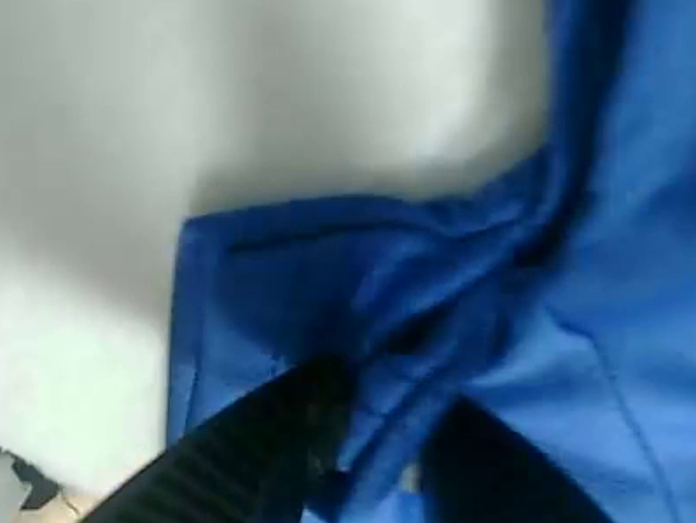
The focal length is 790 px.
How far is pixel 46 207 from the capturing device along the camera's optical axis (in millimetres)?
106

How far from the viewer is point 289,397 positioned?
11.6cm

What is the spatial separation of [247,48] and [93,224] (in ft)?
0.116

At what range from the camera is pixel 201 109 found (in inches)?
3.61

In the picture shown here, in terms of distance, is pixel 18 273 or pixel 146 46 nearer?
pixel 146 46

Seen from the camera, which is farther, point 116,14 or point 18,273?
point 18,273

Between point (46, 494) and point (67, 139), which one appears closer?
point (67, 139)

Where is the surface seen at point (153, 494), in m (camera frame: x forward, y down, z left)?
(0.098, 0.029, 0.024)

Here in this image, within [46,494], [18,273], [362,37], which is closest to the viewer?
[362,37]

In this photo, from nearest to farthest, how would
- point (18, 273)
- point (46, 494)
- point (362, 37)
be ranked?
point (362, 37), point (18, 273), point (46, 494)

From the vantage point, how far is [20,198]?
107 millimetres

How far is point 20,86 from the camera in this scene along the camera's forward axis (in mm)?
97

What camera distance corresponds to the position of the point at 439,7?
0.256ft

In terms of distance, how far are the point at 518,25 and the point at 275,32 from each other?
0.025 metres

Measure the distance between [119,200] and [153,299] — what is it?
1.6 centimetres

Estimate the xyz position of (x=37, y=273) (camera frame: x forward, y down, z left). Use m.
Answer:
(0.114, 0.002, 0.044)

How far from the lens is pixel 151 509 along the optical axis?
96mm

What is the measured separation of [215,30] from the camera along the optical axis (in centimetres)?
8.6

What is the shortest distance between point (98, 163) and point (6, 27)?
18 millimetres

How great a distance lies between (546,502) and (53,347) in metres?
0.075

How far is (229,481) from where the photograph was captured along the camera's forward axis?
0.329ft

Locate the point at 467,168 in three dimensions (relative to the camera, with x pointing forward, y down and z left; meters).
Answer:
(0.090, -0.011, -0.014)
